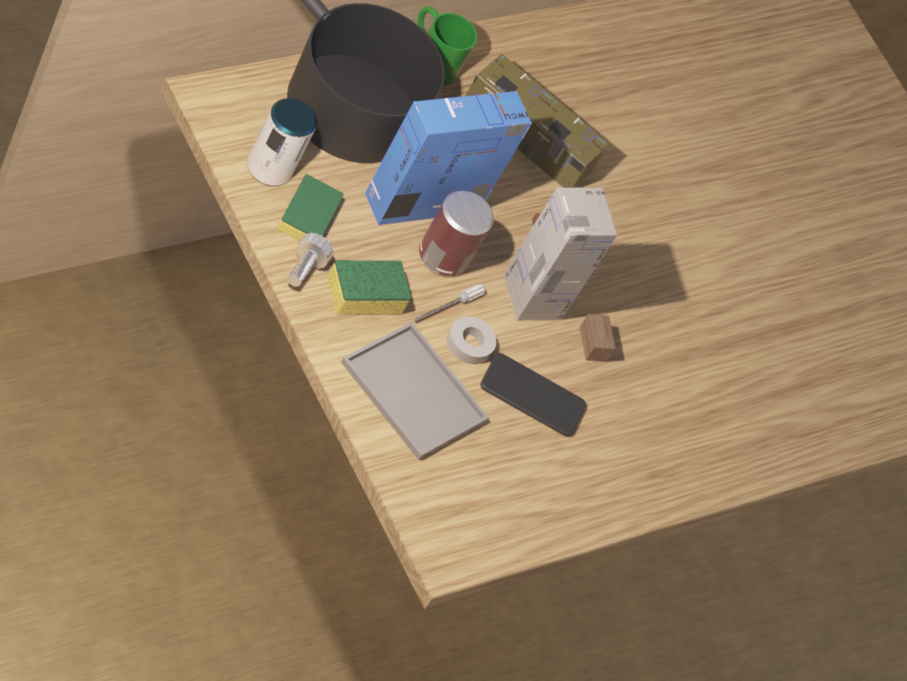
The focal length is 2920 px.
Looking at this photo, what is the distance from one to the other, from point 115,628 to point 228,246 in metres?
0.805

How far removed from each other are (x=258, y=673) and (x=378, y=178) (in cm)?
98.6

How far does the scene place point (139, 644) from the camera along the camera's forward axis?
4.605 meters

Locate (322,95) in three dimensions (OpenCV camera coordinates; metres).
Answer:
(-0.181, -0.339, 4.041)

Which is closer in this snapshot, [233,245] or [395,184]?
[395,184]

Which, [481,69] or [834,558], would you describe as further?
[834,558]

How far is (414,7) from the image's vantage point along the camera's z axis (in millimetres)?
4741

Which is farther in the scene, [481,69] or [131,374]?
[131,374]

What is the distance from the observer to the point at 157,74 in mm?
4556

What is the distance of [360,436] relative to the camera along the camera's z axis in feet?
12.666

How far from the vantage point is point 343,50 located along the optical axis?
4210mm

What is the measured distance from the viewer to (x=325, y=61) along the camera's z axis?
4.199 m

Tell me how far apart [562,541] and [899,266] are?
81.2 centimetres

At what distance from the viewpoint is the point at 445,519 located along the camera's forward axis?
12.578 ft

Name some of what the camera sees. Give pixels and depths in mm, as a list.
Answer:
- box (446, 154): 3970 mm

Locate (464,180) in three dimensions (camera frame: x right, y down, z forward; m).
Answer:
(0.015, -0.222, 4.049)

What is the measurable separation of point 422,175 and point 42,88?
0.749 meters

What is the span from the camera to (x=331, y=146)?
4.098 m
